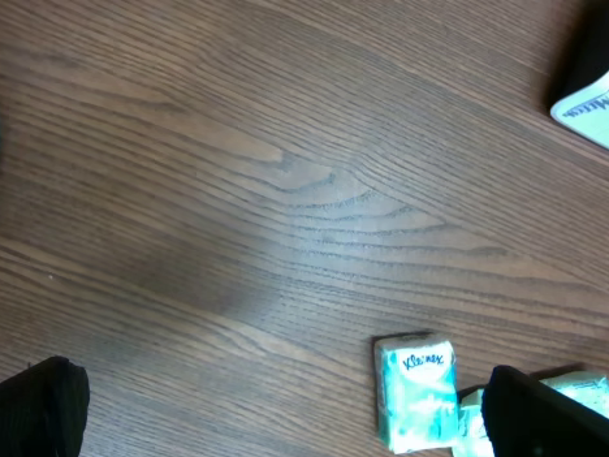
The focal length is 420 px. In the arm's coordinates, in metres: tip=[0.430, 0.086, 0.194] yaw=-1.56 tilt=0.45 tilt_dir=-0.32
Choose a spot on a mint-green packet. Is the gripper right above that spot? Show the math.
Mint-green packet: pixel (414, 357)
Spot straight below the gripper: (235, 275)
Gap right in the image ≈ 0.119 m
Gap up in the image ≈ -0.054 m
Image right, in the arm's axes = (cos(yaw), sin(yaw)) = (cos(-1.56), sin(-1.56)) = (0.011, -1.000)
Image up, in the arm's axes = (-sin(yaw), cos(yaw)) = (1.000, 0.011)
Move = gap right × image right + gap up × image up = 0.119 × (0.011, -1.000) + (-0.054) × (1.000, 0.011) = (-0.053, -0.120) m
Goal = tip + move = (0.430, 0.086) + (-0.053, -0.120) = (0.377, -0.034) m
Distance to move = √((-0.053)² + (-0.120)²) = 0.131 m
Lined up (within 0.02 m)? 0.131 ≥ 0.02, so no
